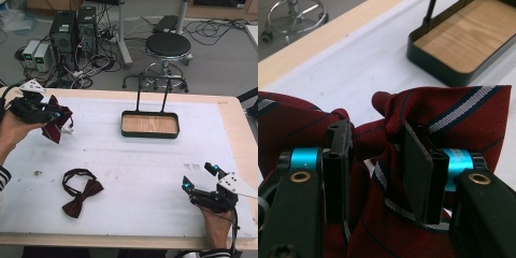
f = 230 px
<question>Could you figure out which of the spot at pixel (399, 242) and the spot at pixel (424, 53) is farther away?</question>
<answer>spot at pixel (424, 53)</answer>
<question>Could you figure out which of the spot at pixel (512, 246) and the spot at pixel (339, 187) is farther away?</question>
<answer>spot at pixel (339, 187)</answer>
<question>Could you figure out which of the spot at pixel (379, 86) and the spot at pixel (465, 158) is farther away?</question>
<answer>spot at pixel (379, 86)</answer>
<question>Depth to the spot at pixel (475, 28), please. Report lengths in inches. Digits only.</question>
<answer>14.4</answer>
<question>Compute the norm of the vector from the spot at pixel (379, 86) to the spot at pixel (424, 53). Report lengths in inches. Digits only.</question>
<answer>2.7</answer>
